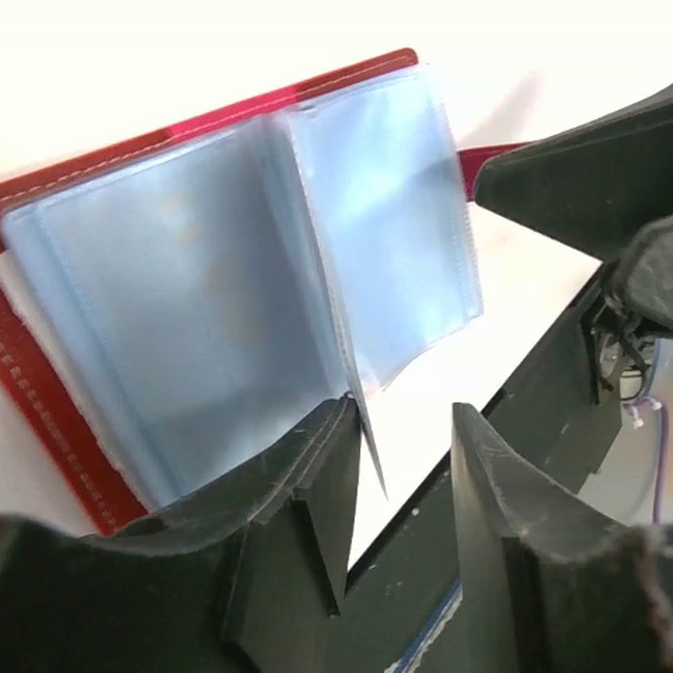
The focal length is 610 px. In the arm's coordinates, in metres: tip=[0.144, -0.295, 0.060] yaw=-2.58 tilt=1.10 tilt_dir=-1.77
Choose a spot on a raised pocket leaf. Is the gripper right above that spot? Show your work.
Raised pocket leaf: at (380, 239)
Spot straight below the gripper: (276, 381)
Offset right in the image: about 0.044 m
Offset up in the image: about 0.041 m
Image right, in the arm's axes = (cos(yaw), sin(yaw)) = (cos(-2.58), sin(-2.58)) = (-0.846, -0.533)
Image up, in the arm's axes = (-sin(yaw), cos(yaw)) = (0.533, -0.846)
Move = offset right * image right + offset up * image up = 0.044 * (-0.846, -0.533) + 0.041 * (0.533, -0.846) = (-0.015, -0.058) m
Goal = tip + move = (0.144, -0.295) + (-0.015, -0.058) = (0.129, -0.353) m
Distance to move = sqrt((-0.015)^2 + (-0.058)^2) = 0.060 m
Lined up (within 0.02 m)? 0.060 >= 0.02, so no
